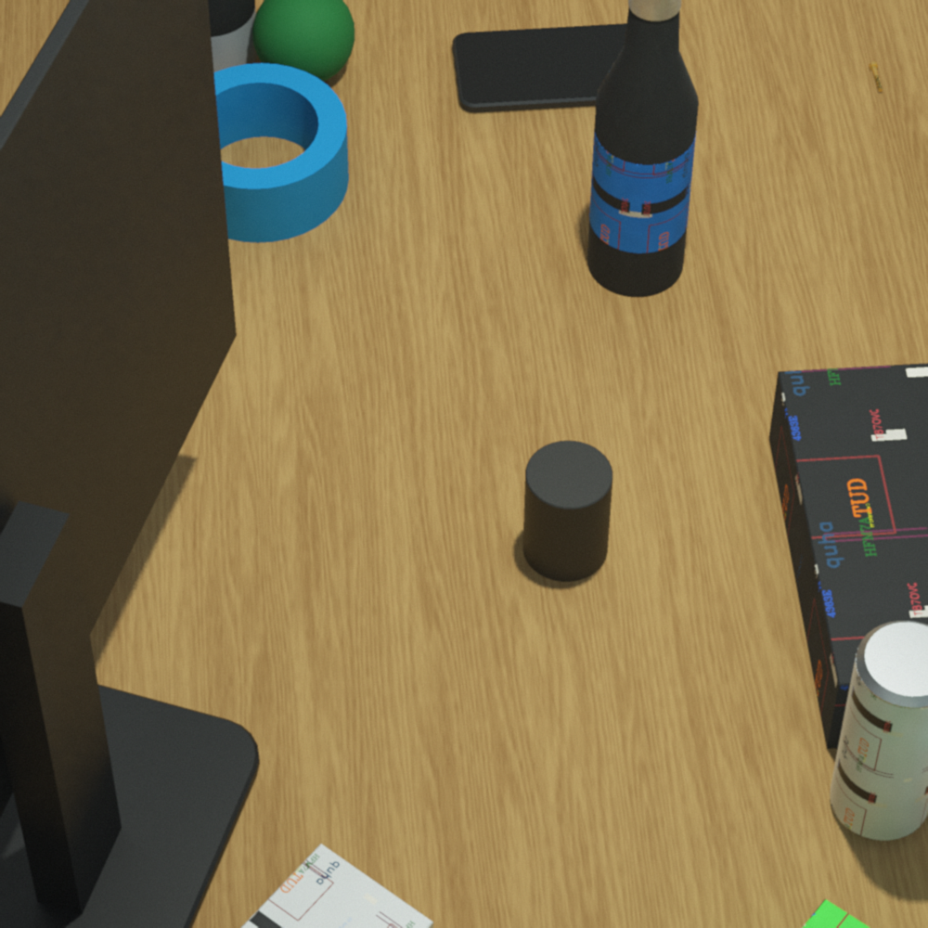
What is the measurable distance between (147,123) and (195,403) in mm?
230

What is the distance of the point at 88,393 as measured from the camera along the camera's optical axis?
137.6cm

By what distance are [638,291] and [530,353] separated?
0.267 ft

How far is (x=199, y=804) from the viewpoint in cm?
152.7

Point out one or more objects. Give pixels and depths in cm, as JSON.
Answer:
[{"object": "phone", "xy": [534, 67], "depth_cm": 188.5}, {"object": "ball", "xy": [304, 35], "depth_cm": 183.4}]

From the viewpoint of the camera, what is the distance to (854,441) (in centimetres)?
161.8

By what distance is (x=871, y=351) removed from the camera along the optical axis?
5.716 feet

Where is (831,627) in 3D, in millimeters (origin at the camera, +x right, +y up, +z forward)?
(196, -87, 1537)

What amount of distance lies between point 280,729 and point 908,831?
0.342 metres

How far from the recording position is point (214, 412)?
1.710 metres

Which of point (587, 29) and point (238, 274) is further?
point (587, 29)

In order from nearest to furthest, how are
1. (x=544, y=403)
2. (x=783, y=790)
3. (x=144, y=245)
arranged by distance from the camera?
(x=144, y=245) < (x=783, y=790) < (x=544, y=403)

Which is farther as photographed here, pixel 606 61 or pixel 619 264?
pixel 606 61

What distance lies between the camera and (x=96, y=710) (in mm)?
1423

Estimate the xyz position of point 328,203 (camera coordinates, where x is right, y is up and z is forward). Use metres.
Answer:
(-0.085, 0.163, 1.799)

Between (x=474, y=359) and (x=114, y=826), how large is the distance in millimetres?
392

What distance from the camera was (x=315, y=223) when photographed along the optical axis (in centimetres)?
180.1

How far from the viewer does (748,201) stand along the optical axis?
5.973 ft
